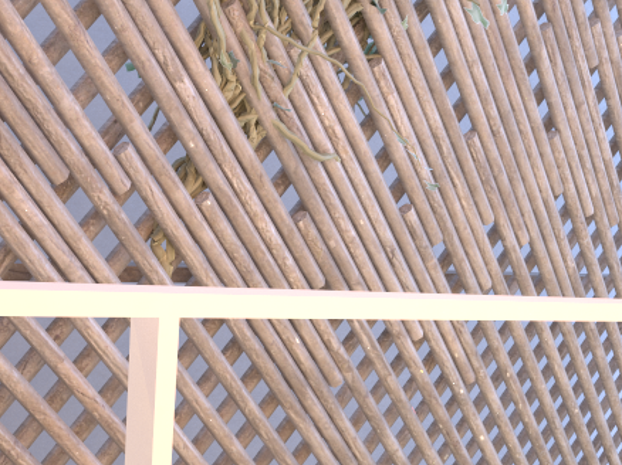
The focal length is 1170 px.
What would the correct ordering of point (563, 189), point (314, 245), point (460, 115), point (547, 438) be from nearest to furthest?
point (314, 245), point (460, 115), point (563, 189), point (547, 438)

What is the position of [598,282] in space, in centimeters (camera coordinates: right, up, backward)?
(74, -13, -313)

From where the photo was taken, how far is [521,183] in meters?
2.82

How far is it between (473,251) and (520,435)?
0.64m

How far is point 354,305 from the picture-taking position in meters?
0.44

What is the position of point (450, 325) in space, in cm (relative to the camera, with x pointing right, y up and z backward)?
(31, -20, -271)

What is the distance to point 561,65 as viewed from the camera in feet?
9.39

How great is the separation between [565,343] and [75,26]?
1625mm

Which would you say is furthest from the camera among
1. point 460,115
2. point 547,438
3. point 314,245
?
point 547,438

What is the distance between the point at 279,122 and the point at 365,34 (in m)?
0.33

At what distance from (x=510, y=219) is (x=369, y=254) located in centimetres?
48

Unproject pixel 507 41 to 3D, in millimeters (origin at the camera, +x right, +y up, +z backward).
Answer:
(417, 374, -2720)

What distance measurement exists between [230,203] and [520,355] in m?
1.05

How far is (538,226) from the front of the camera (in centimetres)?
292

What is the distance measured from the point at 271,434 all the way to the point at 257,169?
19.6 inches

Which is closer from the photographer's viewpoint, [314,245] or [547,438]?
[314,245]

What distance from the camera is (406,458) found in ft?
8.75

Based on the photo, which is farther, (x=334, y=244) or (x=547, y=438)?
(x=547, y=438)

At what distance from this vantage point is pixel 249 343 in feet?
7.46

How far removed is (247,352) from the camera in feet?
7.51

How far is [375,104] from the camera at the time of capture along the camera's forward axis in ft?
8.04

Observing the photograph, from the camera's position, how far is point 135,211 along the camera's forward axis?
3.74m

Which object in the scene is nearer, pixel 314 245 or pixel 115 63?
pixel 115 63
